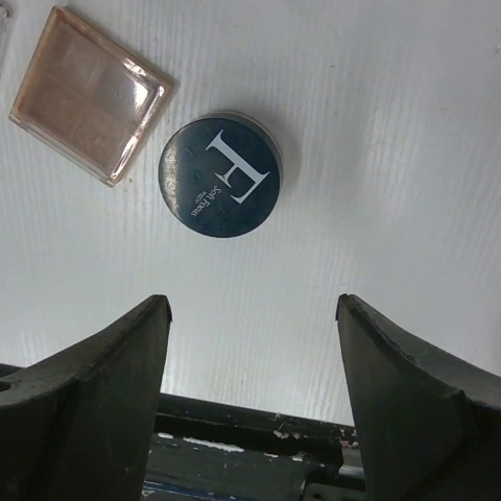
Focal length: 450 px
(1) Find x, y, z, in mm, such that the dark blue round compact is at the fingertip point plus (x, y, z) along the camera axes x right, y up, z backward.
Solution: [-17, 56, -79]
